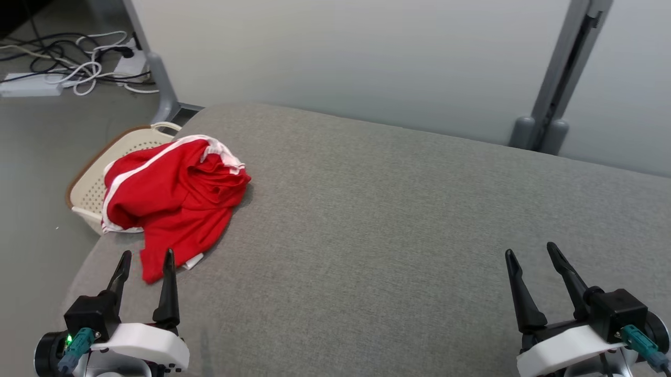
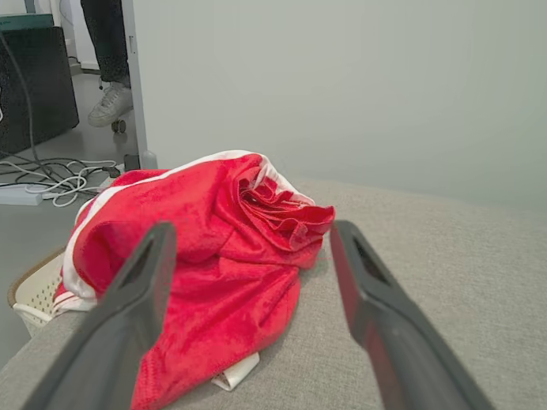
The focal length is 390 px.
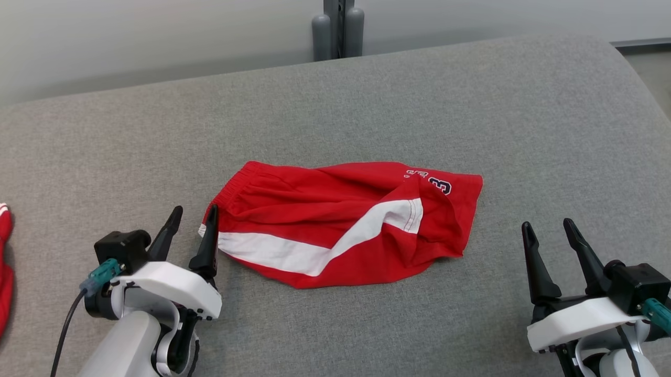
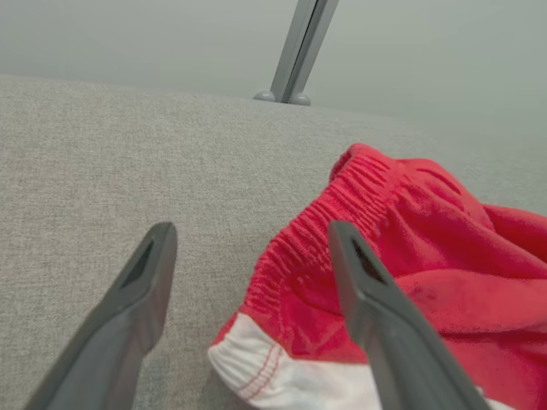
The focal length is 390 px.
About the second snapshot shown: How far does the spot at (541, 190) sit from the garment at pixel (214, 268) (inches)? I'd say 27.8 in.
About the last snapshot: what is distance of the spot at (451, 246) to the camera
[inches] I'd estimate 6.0 in.
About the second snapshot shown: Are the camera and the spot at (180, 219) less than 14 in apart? Yes
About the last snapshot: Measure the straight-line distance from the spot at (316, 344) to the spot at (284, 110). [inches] roughly 10.8 in
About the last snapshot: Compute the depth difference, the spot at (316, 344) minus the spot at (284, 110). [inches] Around -9.4 in, I think.
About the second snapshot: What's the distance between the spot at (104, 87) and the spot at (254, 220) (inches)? approx 76.3 in
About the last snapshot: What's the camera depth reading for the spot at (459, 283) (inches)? That's 5.7 in.
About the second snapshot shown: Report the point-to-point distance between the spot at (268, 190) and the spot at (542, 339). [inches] Roughly 9.2 in.
